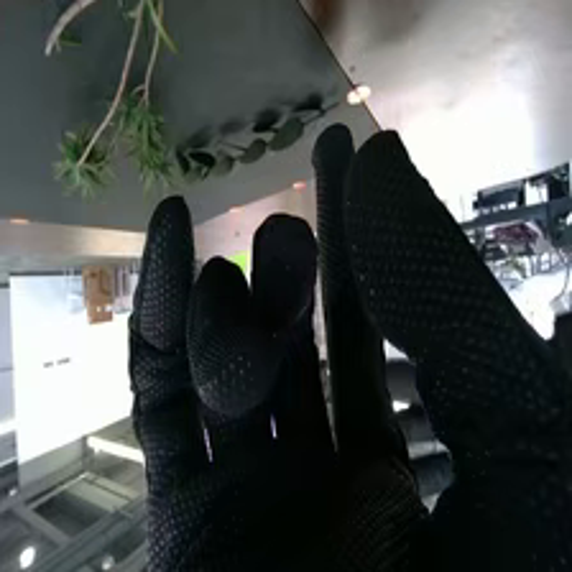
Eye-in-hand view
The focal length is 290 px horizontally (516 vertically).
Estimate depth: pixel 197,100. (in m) 0.16 metres
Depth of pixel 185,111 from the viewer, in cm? 16 centimetres
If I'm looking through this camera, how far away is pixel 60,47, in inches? 5 inches
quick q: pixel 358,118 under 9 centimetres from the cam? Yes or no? no
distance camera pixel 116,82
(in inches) 5 inches
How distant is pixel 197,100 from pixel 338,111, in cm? 9 centimetres
